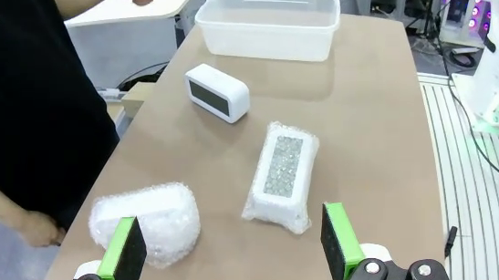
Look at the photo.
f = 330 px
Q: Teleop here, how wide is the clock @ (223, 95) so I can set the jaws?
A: 8.3 cm
